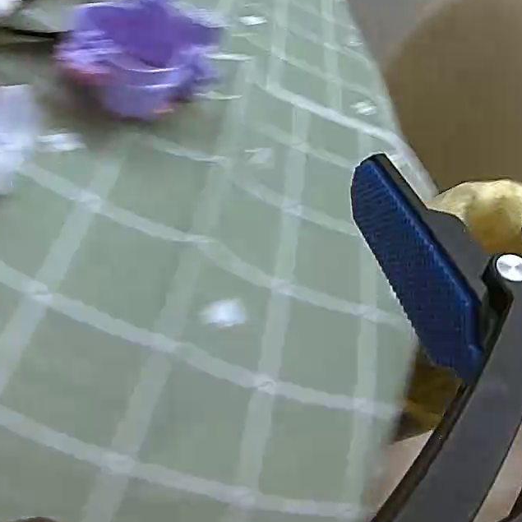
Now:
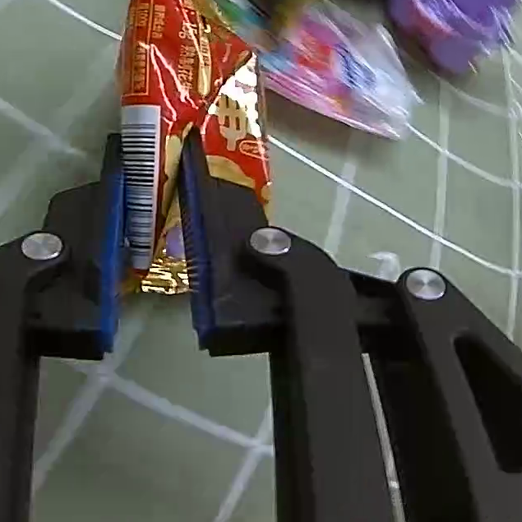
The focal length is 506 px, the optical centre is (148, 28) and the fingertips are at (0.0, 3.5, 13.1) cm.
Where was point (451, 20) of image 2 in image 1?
[100, 65]
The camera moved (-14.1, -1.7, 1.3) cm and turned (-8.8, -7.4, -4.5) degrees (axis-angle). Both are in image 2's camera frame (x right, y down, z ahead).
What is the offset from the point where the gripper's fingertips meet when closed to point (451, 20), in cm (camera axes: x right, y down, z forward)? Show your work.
Same point in image 1: (100, 65)
Lens distortion: too large to triangulate
Depth by eye ≈ 21.9 cm
Right of the camera ≈ 15.1 cm
Down from the camera ≈ -0.4 cm
Offset = (right, down, depth) − fingertips = (15.1, -0.4, 21.9) − (0.0, 3.5, 13.1) = (15.1, -3.9, 8.8) cm
Between the fingers? no
